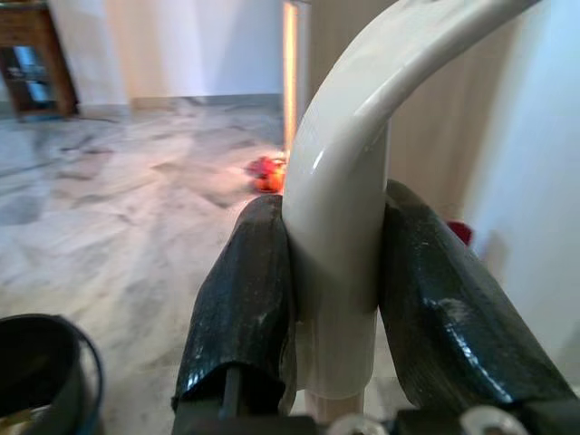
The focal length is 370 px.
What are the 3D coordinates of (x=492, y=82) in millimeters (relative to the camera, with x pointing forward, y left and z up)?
(824, -461, 293)

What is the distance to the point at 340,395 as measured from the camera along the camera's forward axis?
10.0 centimetres

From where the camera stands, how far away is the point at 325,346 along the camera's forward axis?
0.082m

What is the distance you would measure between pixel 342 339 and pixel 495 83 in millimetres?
928

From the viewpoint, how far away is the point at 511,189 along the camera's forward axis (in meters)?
0.809

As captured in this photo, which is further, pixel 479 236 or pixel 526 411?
pixel 479 236

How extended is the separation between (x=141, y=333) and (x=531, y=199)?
3.212ft

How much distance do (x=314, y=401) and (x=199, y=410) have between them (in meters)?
0.035

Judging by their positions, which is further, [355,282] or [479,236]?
[479,236]

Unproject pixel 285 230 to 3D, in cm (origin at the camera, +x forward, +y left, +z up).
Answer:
(7.5, 0.0, -0.4)

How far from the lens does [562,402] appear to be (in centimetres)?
7.0

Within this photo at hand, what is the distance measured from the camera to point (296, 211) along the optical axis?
0.232ft

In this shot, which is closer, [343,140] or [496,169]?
[343,140]

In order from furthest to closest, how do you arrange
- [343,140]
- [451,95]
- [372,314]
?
[451,95] > [372,314] > [343,140]

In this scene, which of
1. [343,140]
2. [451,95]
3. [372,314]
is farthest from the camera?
[451,95]

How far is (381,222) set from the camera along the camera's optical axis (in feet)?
0.236

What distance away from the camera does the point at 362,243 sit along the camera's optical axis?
0.070 m

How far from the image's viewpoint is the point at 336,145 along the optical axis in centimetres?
6.3

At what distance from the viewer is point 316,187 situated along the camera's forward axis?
66mm

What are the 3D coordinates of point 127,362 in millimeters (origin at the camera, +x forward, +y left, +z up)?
(895, 392, -364)

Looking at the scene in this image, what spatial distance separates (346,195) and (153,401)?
91.9 centimetres
